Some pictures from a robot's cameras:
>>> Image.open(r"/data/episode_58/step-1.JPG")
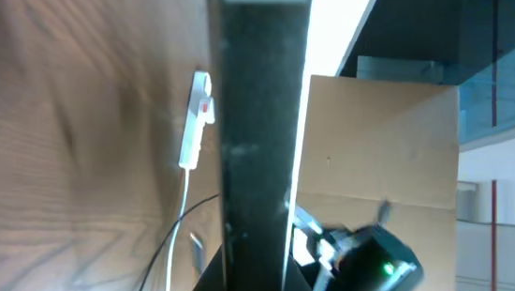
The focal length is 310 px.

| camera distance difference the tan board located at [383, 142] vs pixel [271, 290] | 93.7 centimetres. |
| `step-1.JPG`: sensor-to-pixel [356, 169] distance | 99.6 centimetres. |
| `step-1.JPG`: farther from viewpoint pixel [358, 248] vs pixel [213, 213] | Pixel [213, 213]. |
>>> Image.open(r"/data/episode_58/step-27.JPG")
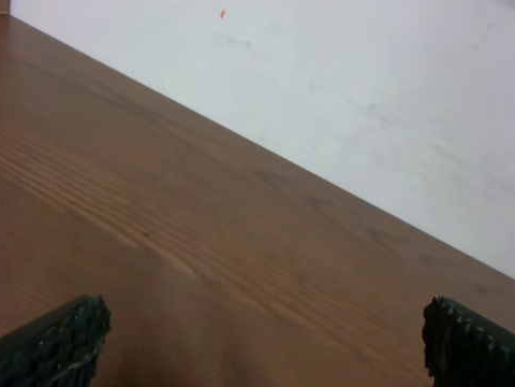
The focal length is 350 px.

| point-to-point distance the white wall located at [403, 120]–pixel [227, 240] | 36.0 centimetres. |
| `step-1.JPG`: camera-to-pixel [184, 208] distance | 69.9 centimetres. |
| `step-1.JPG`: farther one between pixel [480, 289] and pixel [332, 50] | Pixel [480, 289]. |
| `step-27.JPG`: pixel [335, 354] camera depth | 31.8 centimetres. |
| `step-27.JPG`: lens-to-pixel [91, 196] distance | 34.7 centimetres. |
